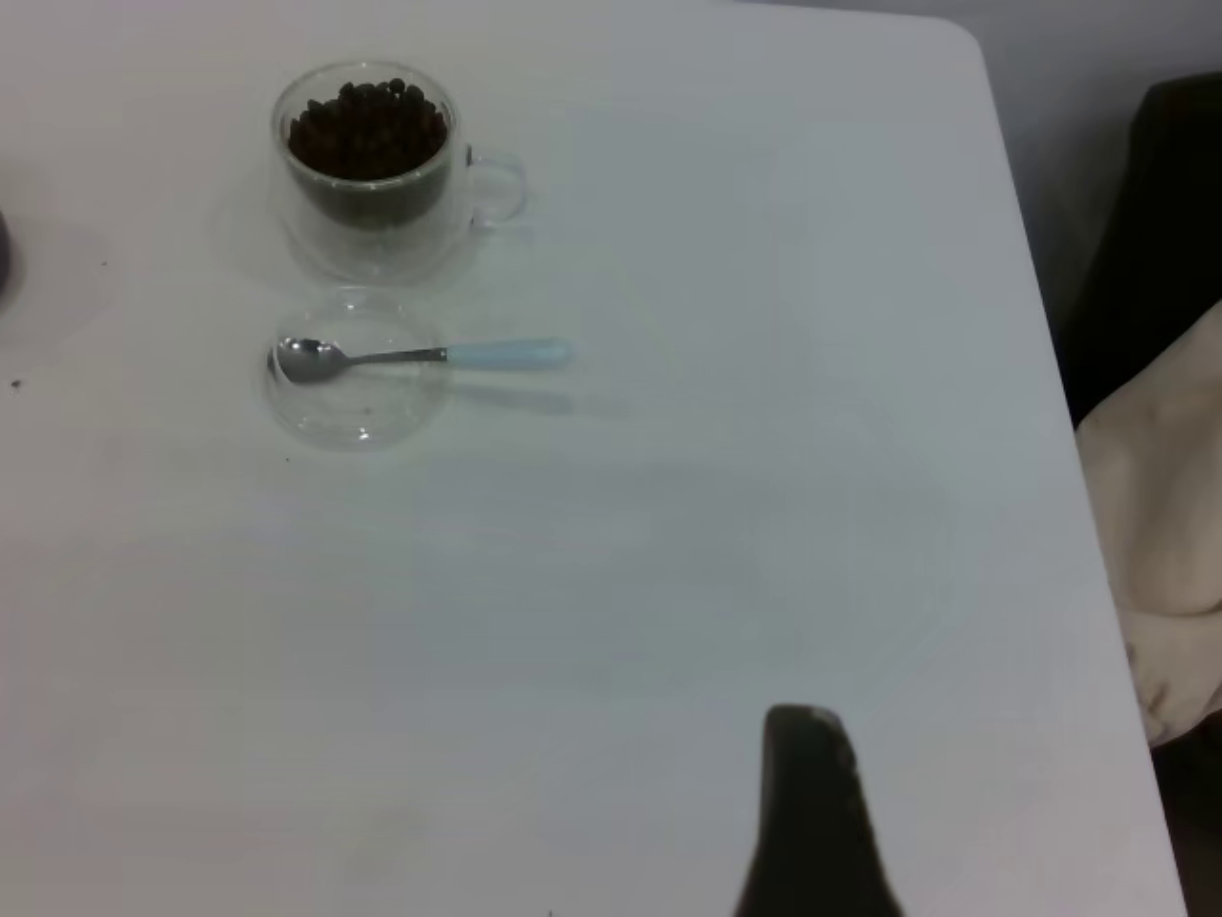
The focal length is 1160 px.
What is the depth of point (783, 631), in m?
0.503
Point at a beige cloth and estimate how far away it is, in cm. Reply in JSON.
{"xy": [1152, 440], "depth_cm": 73.3}
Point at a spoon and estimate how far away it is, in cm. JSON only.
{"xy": [308, 362], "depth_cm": 55.0}
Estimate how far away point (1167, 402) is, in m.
0.731
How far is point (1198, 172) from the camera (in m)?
0.860
